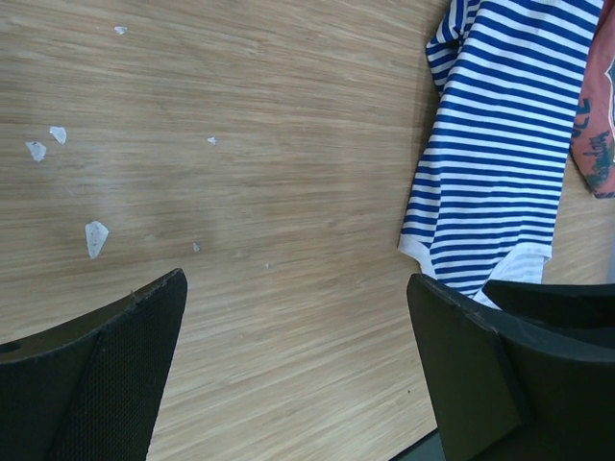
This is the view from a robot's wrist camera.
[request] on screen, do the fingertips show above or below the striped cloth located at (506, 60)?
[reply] Below.
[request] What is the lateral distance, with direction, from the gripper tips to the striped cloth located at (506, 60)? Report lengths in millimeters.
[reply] Right by 153 mm.
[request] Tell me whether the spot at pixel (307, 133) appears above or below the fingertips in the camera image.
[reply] Above.
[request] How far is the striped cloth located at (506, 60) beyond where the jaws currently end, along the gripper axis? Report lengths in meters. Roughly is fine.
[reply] 0.19 m.
